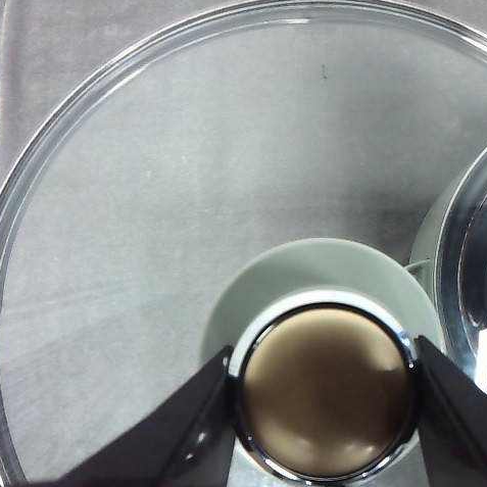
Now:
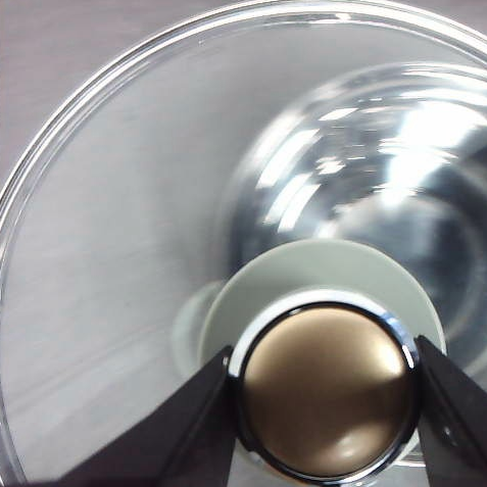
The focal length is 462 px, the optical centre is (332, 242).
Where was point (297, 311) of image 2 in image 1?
moved
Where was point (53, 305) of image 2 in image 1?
[225, 235]
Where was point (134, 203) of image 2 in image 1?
[319, 159]
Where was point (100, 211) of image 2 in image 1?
[287, 159]
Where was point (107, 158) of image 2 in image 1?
[305, 110]
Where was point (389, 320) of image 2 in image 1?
moved
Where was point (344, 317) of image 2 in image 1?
moved
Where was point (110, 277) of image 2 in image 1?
[282, 223]
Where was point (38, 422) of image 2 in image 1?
[186, 337]
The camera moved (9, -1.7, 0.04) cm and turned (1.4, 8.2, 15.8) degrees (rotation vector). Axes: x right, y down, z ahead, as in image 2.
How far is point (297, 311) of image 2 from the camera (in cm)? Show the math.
Same point in image 1: it moved, so can't triangulate
Estimated depth ≈ 10.6 cm
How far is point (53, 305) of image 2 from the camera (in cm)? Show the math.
Same point in image 1: (225, 235)
Lens distortion: small
Corrected for the turn = (225, 235) rotated by (-1.4, -8.2, -15.8) degrees = (157, 286)
Shift in x = 157 - 53 = 104 px
Pixels from centre = 157 - 332 = -175 px
Depth = (focal length * move right - pixels from centre * move ahead) / shift = (462 * 9 - (-175) * 0.04) / 104 = (4158 - (-7)) / 104 = 4165 / 104 = 40.0 cm
